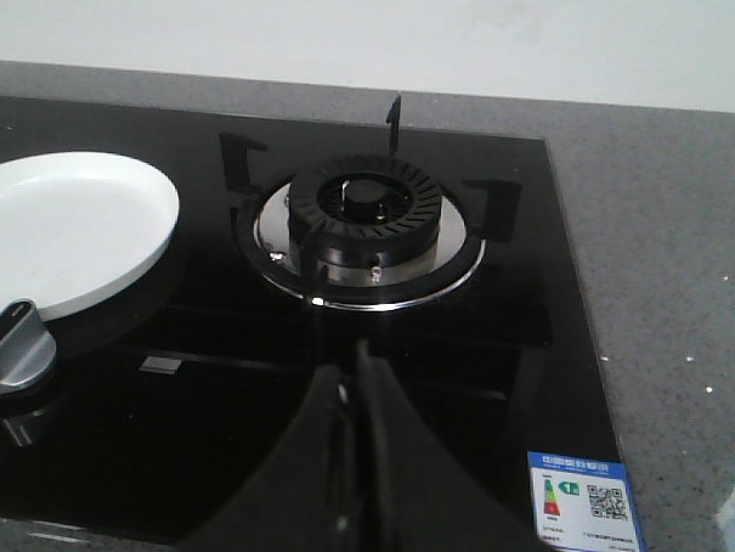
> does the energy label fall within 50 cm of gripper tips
yes
